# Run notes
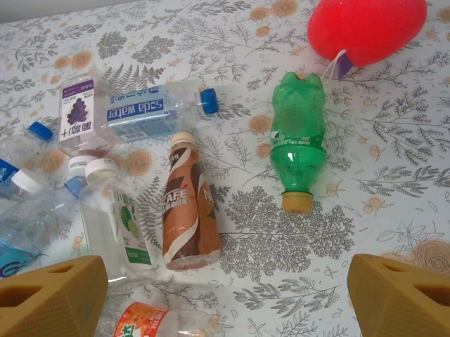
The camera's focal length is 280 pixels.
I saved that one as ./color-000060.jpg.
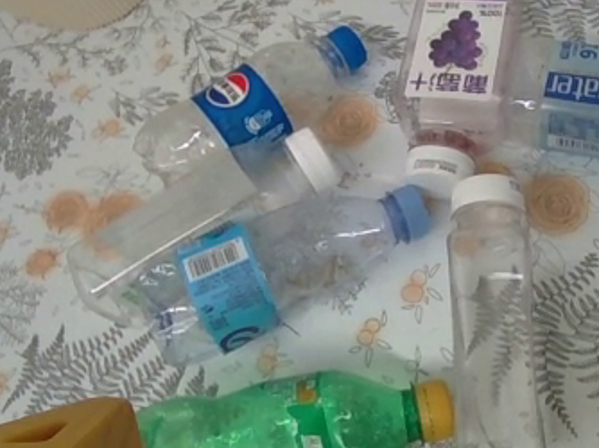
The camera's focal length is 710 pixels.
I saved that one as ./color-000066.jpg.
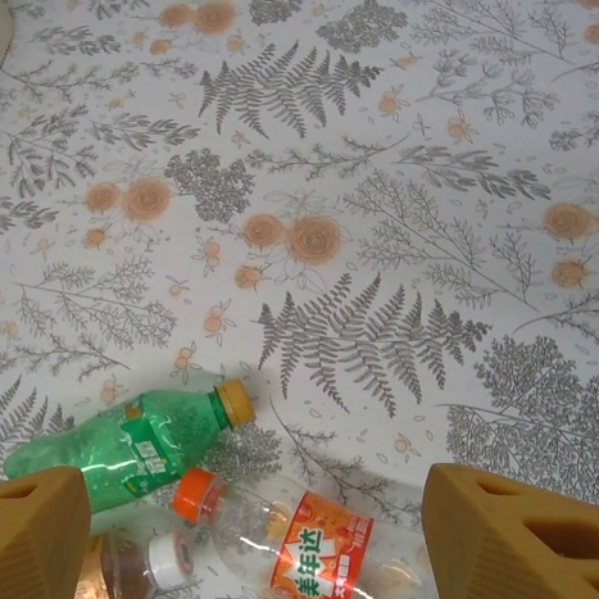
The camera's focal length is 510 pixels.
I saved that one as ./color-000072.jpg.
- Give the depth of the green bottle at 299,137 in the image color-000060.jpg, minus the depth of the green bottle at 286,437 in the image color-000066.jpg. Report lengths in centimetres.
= -5.0
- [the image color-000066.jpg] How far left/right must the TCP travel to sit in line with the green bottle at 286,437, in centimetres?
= left by 5.2
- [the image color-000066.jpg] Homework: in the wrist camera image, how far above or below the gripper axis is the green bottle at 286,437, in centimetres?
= down by 18.9
